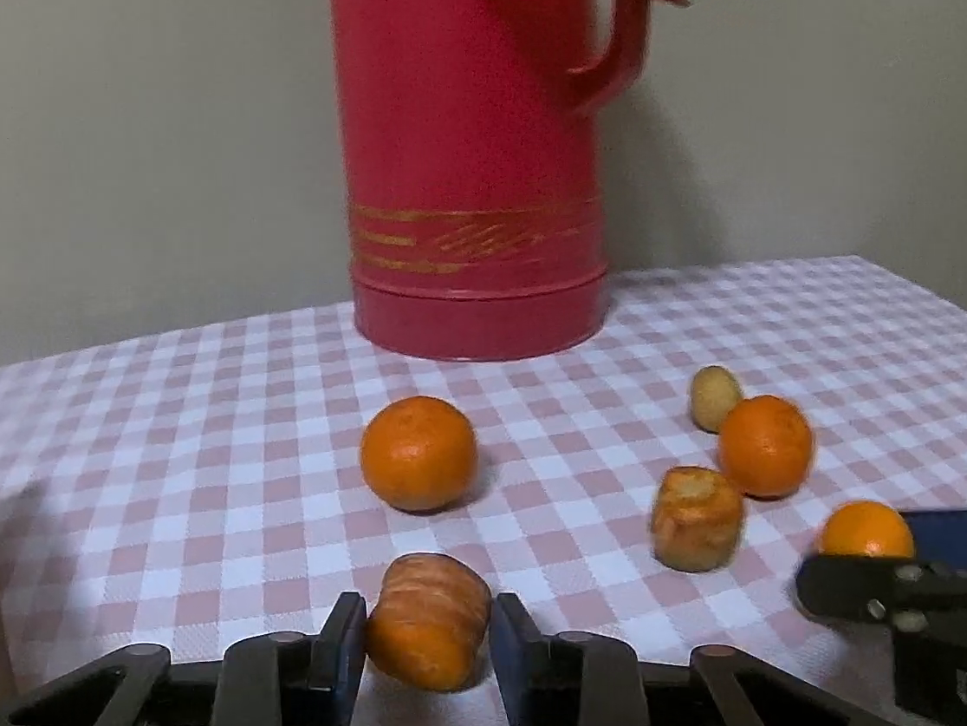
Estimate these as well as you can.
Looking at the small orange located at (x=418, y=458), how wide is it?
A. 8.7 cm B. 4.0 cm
B
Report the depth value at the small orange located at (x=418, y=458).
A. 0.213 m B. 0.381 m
A
